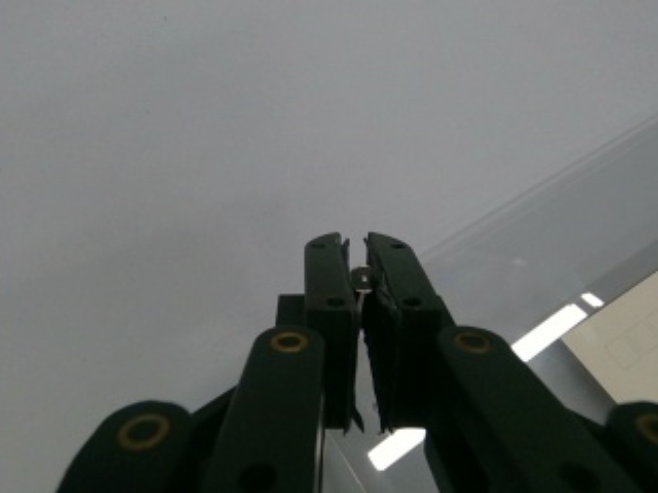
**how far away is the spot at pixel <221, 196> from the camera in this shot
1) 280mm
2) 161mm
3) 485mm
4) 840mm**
2

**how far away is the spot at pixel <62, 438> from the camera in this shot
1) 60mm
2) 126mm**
2

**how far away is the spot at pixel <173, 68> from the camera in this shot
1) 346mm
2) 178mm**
2

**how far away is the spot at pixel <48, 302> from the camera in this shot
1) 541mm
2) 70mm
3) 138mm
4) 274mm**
3

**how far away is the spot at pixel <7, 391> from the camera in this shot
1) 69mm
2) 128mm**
2

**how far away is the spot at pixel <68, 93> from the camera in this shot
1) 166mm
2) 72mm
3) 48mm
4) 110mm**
1

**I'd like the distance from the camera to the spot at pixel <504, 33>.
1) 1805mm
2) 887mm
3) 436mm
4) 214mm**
4

